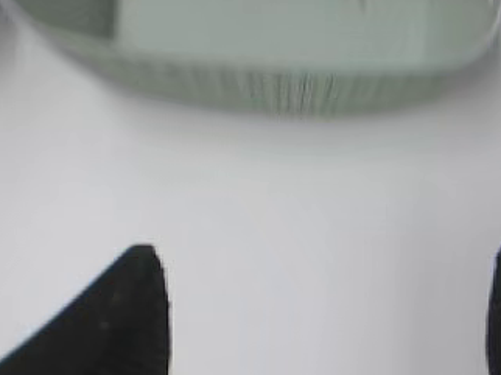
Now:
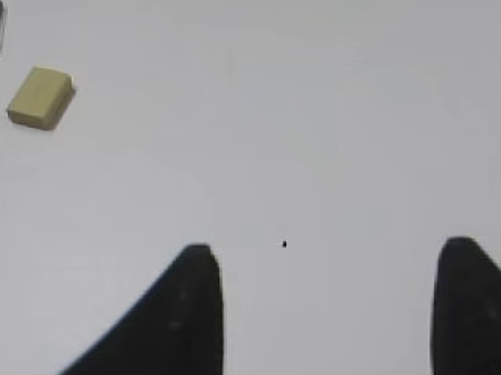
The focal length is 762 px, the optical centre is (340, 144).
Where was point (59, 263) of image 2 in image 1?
out of view
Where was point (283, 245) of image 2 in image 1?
out of view
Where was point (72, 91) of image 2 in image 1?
out of view
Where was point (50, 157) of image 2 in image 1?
out of view
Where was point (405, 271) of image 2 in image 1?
out of view
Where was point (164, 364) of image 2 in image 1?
on the gripper
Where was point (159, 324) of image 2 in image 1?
on the gripper
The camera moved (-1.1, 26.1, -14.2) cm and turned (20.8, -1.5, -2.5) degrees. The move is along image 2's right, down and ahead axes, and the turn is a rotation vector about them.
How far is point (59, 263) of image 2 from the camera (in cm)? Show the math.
Same point in image 1: out of view, so can't triangulate
Depth by eye ≈ 34.9 cm
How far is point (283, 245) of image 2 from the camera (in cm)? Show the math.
Same point in image 1: out of view, so can't triangulate
Depth by eye ≈ 36.2 cm
